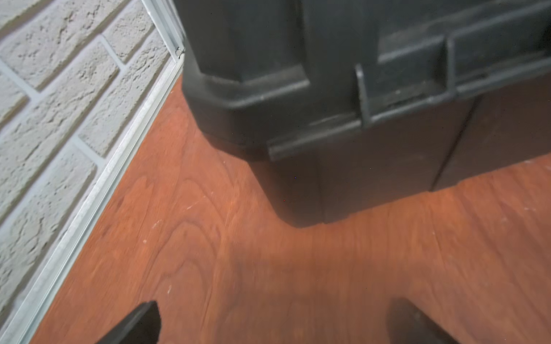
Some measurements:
Input: Range to the black toolbox seen at [346, 58]? I need it in cm. Return JSON.
Output: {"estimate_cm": 7.2}
Input: depth of the spot at pixel [342, 133]
I need it in cm. Return JSON.
Output: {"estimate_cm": 8.6}
Input: Distance from camera to the spot at pixel [376, 115]: does it exceed 6 cm? Return JSON.
Output: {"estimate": true}
Input: Distance from camera to the spot at pixel [392, 182] minus distance to the spot at pixel [381, 50]: what is it? I need it in cm. Return JSON.
Output: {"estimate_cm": 6.3}
Input: How far into the scene is the spot at pixel [198, 172], counting from the camera? I need it in cm. Return JSON.
Output: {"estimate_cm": 24.3}
Input: Which one is more distant from the lens: the spot at pixel [241, 112] or the spot at pixel [72, 329]? Return JSON.
Output: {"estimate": "spot at pixel [72, 329]"}
Input: Not the pixel distance, the real one: how far is the spot at pixel [342, 133] from the black toolbox seen at [346, 58]? I need it in cm. Return JSON.
Output: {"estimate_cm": 2.3}
